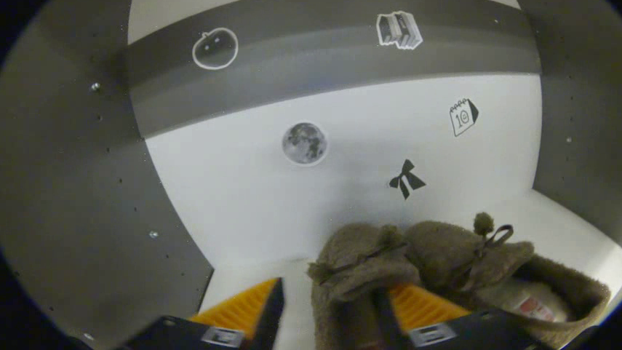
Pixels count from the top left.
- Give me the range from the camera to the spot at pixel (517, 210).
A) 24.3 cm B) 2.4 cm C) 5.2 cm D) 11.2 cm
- A) 24.3 cm
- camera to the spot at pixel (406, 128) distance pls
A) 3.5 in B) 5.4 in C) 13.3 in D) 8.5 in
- D) 8.5 in
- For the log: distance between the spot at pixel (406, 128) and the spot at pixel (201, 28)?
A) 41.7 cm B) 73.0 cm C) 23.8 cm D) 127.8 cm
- C) 23.8 cm
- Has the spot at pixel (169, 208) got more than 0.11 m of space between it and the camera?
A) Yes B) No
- A) Yes
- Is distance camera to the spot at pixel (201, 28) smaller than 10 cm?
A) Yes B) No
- B) No
